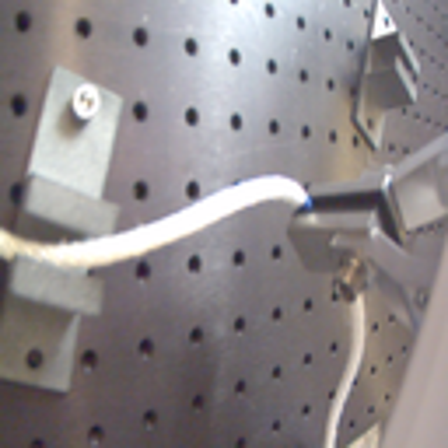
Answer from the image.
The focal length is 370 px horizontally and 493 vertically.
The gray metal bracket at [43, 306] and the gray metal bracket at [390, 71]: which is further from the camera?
The gray metal bracket at [390, 71]
